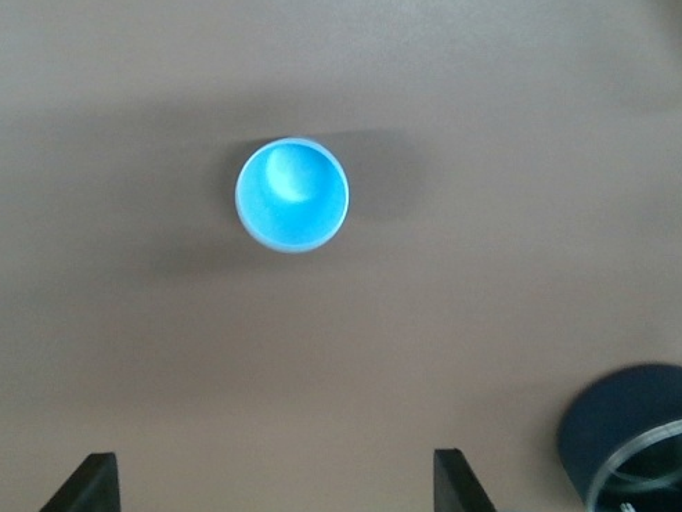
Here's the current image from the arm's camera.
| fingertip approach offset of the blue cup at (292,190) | 0.286 m. |
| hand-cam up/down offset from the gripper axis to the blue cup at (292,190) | 0.086 m up. |
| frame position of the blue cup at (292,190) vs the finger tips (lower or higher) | Higher. |
